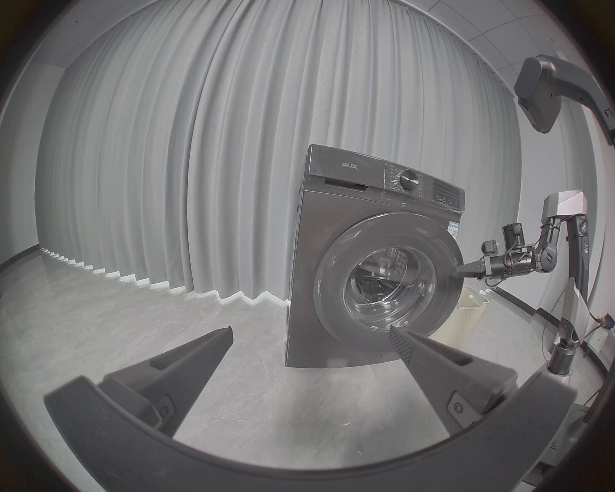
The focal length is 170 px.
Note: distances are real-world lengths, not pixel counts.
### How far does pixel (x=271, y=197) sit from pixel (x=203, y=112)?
My estimate is 0.653 m.

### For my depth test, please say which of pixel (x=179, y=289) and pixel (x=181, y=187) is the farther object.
Pixel (x=179, y=289) is further away.

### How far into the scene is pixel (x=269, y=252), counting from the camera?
It's about 1.006 m away.

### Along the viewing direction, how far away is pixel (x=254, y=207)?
Roughly 0.889 m from the viewpoint.

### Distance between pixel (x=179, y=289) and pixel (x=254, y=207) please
I get 0.832 m.

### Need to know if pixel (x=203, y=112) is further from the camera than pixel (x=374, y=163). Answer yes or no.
Yes

